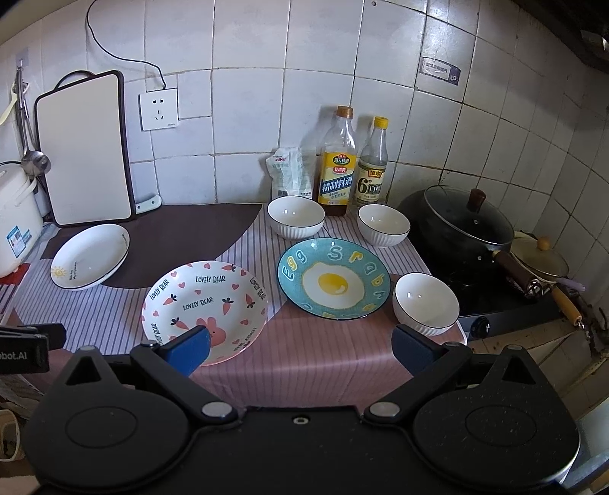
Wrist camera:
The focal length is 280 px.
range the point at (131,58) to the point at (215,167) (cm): 34.6
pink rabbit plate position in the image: (206,305)
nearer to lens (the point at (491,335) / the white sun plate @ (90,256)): white sun plate @ (90,256)
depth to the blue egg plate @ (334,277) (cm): 51.8
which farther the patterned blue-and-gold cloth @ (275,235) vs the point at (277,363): can't see any patterned blue-and-gold cloth
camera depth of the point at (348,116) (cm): 53.2
